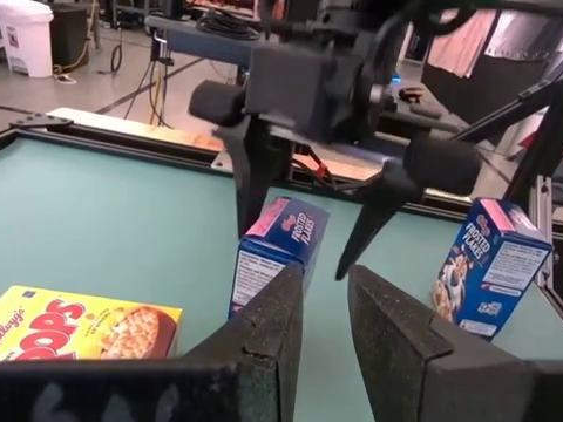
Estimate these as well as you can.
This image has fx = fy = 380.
How far away from the viewer does the white bin near <26, 35> sit in mm? Return JSON.
Answer: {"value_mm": 3603}
Camera distance of point <120, 174> in mm? Return JSON.
Answer: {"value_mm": 517}
Compare the depth of point <273, 326> and point <18, 39>; which is closer to the camera? Return JSON.
Answer: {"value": "point <273, 326>"}
